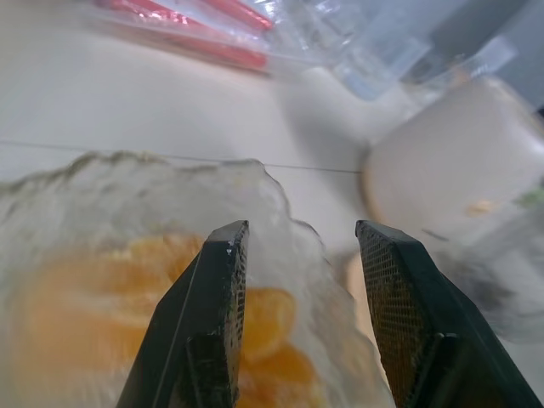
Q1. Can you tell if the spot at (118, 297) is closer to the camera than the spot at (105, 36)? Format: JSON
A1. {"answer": true}

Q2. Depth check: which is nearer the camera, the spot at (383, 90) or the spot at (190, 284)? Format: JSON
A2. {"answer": "spot at (190, 284)"}

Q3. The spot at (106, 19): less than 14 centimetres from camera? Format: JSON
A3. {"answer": false}

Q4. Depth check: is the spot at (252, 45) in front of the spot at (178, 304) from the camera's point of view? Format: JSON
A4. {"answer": false}

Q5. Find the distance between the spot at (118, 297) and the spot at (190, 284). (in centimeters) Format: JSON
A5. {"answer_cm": 11.0}

